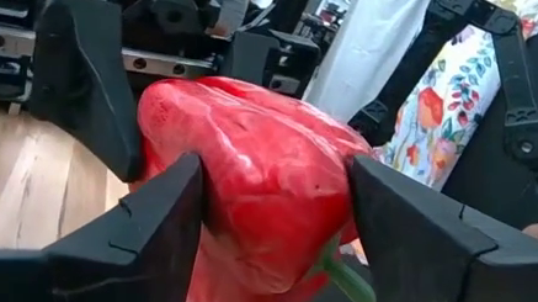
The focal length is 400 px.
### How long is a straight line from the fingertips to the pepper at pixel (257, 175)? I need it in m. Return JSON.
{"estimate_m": 0.018}

